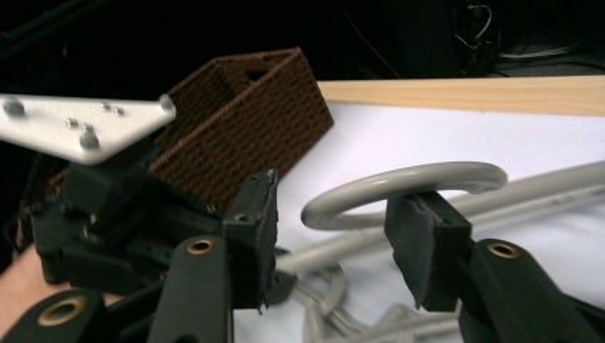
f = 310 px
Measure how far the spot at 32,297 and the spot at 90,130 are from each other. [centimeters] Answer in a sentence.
In the real scene, the spot at 32,297 and the spot at 90,130 are separated by 9 centimeters, point to point.

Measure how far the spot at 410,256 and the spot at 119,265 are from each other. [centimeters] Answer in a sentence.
In the real scene, the spot at 410,256 and the spot at 119,265 are separated by 14 centimeters, point to point.

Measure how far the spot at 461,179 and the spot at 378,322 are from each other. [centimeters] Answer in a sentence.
In the real scene, the spot at 461,179 and the spot at 378,322 are separated by 18 centimeters, point to point.

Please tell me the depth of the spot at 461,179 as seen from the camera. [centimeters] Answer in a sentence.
By my estimate, the spot at 461,179 is 9 centimeters from the camera.

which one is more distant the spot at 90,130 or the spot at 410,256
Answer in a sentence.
In terms of distance to the camera, between the spot at 90,130 and the spot at 410,256 the larger belongs to the spot at 90,130.

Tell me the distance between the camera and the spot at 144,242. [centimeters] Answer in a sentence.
From the lens, the spot at 144,242 is about 17 centimeters away.

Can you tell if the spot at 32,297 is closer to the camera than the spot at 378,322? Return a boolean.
True

